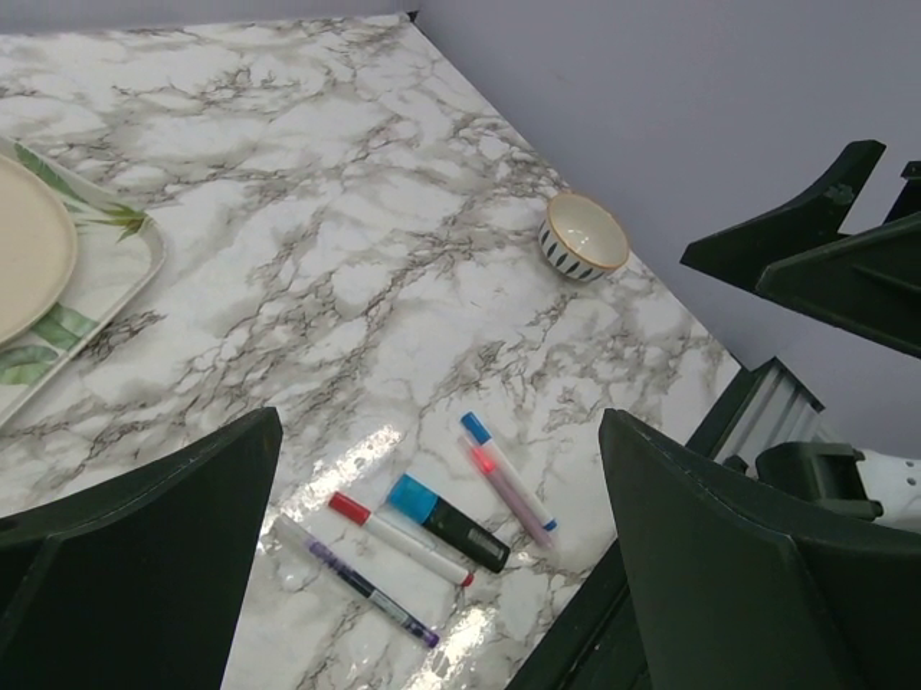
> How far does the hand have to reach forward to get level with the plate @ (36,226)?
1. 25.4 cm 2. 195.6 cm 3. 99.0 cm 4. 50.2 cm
1. 25.4 cm
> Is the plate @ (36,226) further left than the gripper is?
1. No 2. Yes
2. Yes
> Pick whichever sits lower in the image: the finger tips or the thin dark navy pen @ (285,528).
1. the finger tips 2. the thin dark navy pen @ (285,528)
2. the thin dark navy pen @ (285,528)
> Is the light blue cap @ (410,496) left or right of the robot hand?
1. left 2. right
1. left
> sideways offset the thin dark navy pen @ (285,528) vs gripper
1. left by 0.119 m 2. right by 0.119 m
1. left by 0.119 m
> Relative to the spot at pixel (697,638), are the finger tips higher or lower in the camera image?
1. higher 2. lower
1. higher
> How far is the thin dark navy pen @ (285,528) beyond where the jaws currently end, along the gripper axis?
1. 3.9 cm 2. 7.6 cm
2. 7.6 cm
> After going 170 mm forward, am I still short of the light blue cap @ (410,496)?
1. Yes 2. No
2. No
